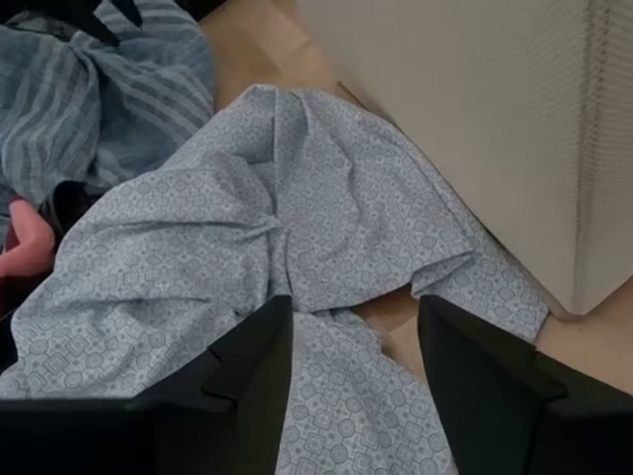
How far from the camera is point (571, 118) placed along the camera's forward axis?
12.0cm

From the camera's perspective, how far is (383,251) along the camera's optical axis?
0.786 feet

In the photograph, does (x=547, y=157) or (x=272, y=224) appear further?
(x=272, y=224)

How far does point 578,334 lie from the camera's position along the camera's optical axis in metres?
0.198

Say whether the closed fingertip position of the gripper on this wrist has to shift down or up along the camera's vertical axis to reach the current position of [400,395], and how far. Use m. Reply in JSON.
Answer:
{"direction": "down", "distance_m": 0.053}

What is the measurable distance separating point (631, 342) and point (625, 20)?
0.488 ft

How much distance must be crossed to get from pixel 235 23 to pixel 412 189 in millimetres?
420

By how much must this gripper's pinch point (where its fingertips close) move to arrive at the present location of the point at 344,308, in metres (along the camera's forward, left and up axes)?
(0.130, -0.006, -0.020)

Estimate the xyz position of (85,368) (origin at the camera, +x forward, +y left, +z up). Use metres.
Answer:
(0.185, 0.101, -0.057)

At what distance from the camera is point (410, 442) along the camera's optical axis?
7.19 inches

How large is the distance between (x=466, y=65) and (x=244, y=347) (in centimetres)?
13.2

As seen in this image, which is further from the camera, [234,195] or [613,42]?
[234,195]

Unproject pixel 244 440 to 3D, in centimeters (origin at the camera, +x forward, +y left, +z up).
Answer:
(6.3, 1.1, -3.0)

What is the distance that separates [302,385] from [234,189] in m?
0.121

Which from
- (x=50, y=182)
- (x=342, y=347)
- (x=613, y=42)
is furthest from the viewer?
(x=50, y=182)

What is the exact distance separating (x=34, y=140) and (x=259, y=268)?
11.54 inches

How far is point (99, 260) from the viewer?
0.226 metres

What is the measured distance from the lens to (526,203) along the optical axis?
0.576ft

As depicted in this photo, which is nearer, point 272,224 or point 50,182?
point 272,224

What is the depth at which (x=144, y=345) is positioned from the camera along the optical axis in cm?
18.7

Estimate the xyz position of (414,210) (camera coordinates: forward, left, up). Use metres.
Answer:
(0.243, -0.055, 0.015)

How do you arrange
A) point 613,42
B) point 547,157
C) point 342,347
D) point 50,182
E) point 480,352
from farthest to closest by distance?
point 50,182, point 342,347, point 547,157, point 613,42, point 480,352

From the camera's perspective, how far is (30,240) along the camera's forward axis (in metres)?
0.247

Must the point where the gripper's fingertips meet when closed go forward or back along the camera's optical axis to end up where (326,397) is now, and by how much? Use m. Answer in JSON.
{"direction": "forward", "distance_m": 0.079}

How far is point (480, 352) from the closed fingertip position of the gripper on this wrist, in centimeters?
4.0

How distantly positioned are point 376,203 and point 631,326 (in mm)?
139

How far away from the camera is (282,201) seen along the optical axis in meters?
0.288
